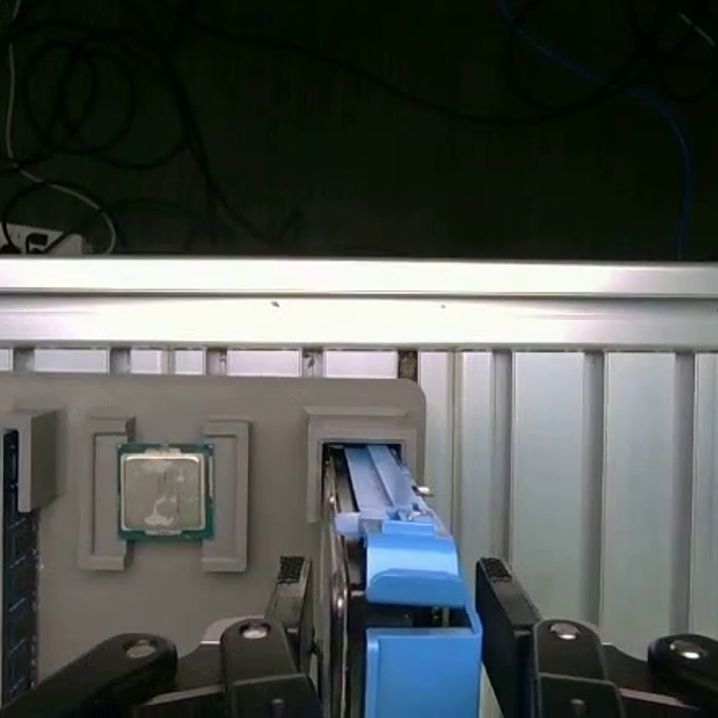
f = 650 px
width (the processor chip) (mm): 35
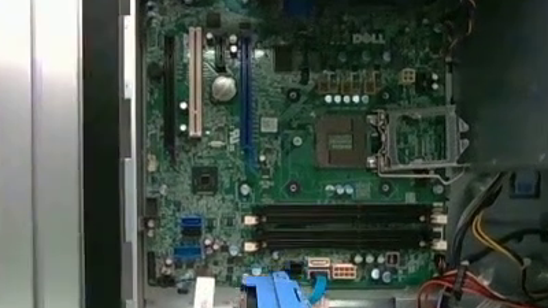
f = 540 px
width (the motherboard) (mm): 247
